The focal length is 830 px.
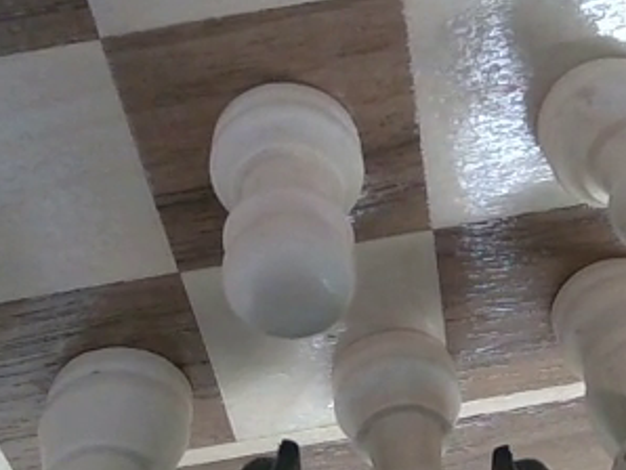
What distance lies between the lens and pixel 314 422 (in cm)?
11.5

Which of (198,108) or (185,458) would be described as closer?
(198,108)

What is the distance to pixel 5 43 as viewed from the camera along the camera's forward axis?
8.3cm

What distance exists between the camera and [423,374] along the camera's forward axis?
103 mm

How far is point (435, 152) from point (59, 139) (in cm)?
4.1

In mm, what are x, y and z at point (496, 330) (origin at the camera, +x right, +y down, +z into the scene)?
(24, 13, 107)

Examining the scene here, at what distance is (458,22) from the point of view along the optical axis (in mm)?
83

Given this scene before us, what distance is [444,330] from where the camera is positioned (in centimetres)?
10.7

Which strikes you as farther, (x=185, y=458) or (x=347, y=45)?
(x=185, y=458)

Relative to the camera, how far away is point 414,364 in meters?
0.10

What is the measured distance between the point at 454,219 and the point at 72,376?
5.0 centimetres

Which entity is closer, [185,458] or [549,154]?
[549,154]

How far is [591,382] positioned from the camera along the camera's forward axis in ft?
0.31

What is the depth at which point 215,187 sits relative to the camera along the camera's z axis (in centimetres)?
8.6

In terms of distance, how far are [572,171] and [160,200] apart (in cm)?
4.5

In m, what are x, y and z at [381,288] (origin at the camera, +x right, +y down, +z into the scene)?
(0.009, 0.007, 0.103)

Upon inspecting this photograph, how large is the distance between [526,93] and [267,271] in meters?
0.04

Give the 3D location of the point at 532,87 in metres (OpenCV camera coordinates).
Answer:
(0.024, -0.016, 0.088)

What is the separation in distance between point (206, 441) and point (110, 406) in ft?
0.07

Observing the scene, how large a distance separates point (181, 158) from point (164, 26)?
0.049ft

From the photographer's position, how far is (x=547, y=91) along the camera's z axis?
8.8cm
